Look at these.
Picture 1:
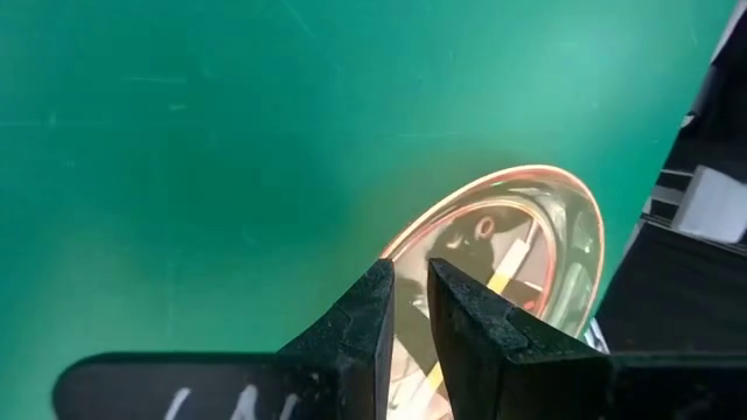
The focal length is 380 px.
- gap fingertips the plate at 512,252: 8.0 centimeters
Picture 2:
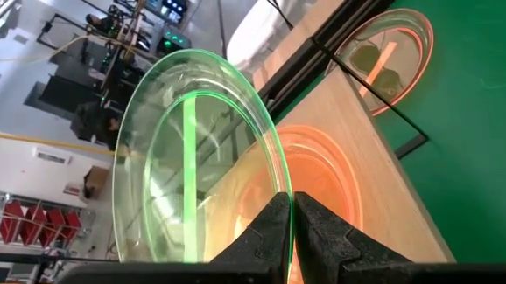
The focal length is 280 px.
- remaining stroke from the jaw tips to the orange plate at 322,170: 7.4 centimeters
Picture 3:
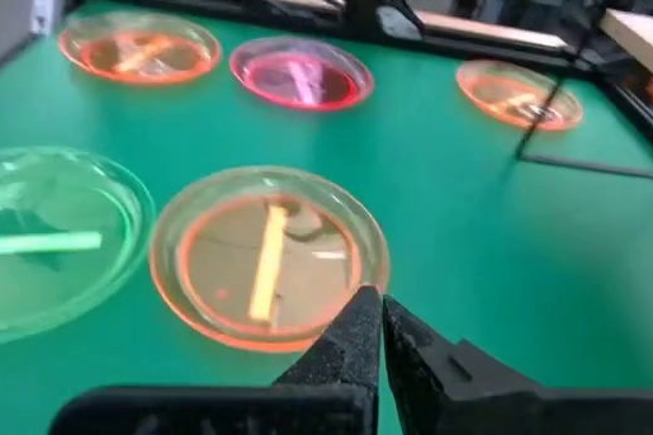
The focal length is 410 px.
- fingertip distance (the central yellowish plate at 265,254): 18.4 centimeters
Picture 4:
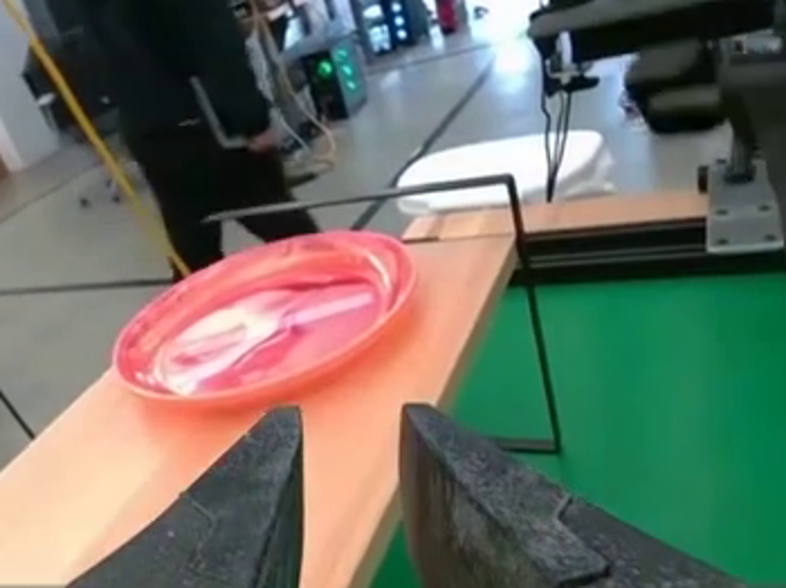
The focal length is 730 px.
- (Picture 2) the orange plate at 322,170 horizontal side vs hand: right
